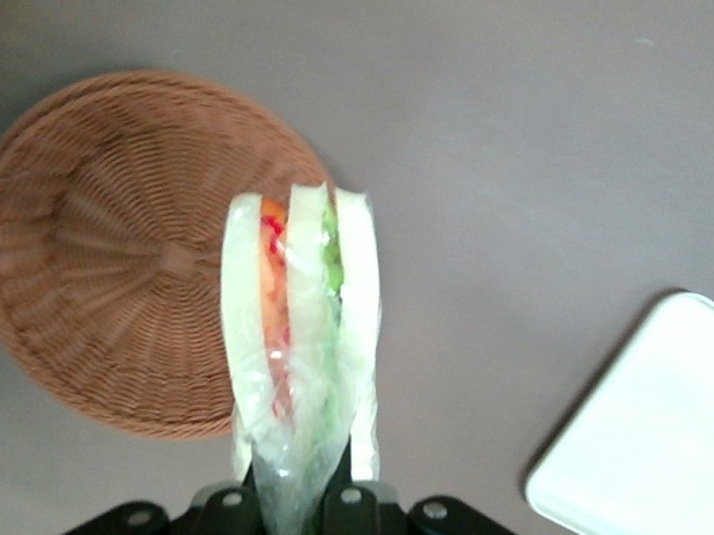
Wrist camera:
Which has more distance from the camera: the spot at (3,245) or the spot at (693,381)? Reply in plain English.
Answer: Of the pair the spot at (693,381) and the spot at (3,245), the one farther out is the spot at (693,381).
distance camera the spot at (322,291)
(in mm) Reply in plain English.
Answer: The spot at (322,291) has a depth from the camera of 161 mm.
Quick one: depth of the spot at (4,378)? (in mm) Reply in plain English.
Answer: Along the camera's viewing axis, the spot at (4,378) is 491 mm out.
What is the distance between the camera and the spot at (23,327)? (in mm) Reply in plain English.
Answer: The spot at (23,327) appears at a camera distance of 430 mm.
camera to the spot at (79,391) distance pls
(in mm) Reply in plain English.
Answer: From the lens, the spot at (79,391) is about 440 mm away.
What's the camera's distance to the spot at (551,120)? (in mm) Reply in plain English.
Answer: The spot at (551,120) sits 440 mm from the camera.
